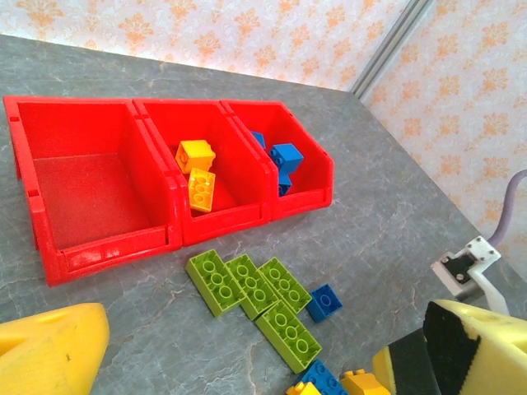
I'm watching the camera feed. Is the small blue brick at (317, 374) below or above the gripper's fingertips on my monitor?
Below.
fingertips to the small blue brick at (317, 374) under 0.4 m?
Yes.
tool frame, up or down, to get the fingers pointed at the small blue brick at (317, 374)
Down.
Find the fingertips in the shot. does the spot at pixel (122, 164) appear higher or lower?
Higher.
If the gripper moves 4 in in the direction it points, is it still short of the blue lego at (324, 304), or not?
Yes.
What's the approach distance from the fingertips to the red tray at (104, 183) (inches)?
About 10.8 in.
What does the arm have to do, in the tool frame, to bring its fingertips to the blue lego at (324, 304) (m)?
0.071 m right, 0.201 m down and 0.215 m forward.
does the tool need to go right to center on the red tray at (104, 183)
No.
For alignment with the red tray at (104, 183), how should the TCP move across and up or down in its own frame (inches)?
7.3 in left and 3.0 in down.
